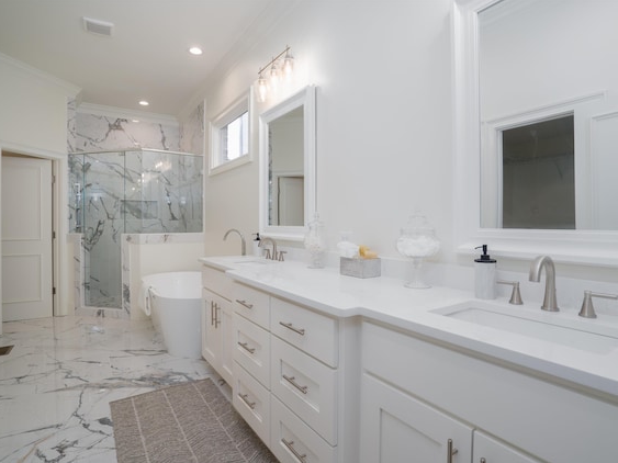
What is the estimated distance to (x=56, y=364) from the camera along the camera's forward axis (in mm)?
2663

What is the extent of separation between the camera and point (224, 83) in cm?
355

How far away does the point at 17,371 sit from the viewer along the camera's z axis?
2535mm

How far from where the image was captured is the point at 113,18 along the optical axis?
275cm

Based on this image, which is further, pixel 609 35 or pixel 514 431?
pixel 609 35

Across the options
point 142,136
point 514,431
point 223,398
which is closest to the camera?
point 514,431

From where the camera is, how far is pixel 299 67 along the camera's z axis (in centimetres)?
229

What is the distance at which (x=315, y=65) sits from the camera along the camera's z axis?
2.14 meters

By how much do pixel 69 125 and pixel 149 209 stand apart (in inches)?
56.9

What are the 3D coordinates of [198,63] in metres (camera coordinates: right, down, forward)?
(-1.17, -1.78, 3.53)

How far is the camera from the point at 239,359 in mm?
1713

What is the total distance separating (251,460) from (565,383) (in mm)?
1480

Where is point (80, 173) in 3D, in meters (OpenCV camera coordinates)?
(-2.92, -0.74, 4.28)

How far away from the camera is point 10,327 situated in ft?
12.0

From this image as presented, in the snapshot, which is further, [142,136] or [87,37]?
[142,136]

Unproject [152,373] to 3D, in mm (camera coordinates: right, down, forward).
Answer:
(-1187, 1076, 2516)

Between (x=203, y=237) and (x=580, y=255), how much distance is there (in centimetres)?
405

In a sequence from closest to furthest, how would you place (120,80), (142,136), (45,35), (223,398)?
1. (223,398)
2. (45,35)
3. (120,80)
4. (142,136)

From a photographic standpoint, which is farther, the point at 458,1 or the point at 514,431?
the point at 458,1

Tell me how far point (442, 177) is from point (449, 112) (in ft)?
0.85

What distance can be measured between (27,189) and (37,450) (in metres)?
3.44

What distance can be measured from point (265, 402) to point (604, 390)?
1253 mm

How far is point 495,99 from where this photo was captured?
1224 mm
